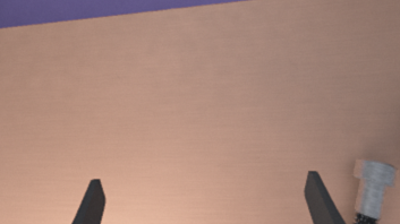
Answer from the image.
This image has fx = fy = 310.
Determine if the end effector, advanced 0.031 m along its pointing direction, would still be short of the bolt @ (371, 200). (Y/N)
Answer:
Y.
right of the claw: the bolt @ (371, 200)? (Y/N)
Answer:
Y.
